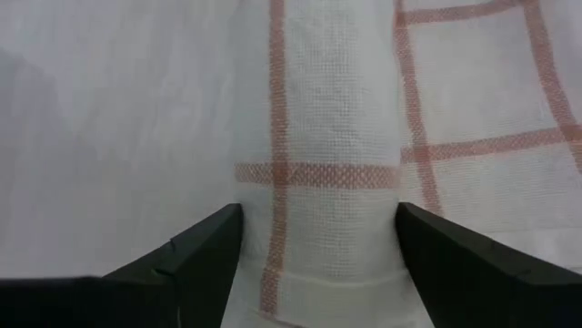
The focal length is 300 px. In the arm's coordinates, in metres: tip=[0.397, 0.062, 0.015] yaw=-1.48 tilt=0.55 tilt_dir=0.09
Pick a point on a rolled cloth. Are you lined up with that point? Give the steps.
Rolled cloth: at (317, 264)
Where the gripper would land: (320, 215)
Error right in the picture ≈ -0.001 m
Error up in the picture ≈ -0.016 m
Picture right, in the arm's axes = (cos(yaw), sin(yaw)) = (cos(-1.48), sin(-1.48)) = (0.091, -0.996)
Picture up, in the arm's axes = (-sin(yaw), cos(yaw)) = (0.996, 0.091)
Move = error right × picture right + error up × picture up = -0.001 × (0.091, -0.996) + (-0.016) × (0.996, 0.091) = (-0.016, 0.000) m
Goal = tip + move = (0.397, 0.062) + (-0.016, 0.000) = (0.381, 0.062) m
Distance to move = √((-0.016)² + 0.000²) = 0.016 m
Lined up (within 0.02 m)? 0.016 < 0.02, so yes
